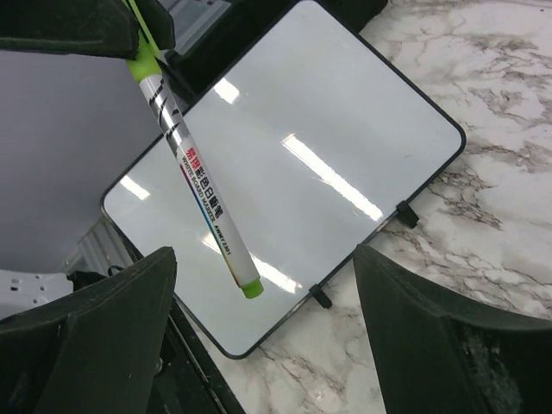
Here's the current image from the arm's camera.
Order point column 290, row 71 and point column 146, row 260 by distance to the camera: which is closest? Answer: Point column 146, row 260
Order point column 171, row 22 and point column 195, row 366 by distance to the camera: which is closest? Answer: Point column 171, row 22
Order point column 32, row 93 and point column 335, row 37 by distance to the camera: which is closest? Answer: Point column 335, row 37
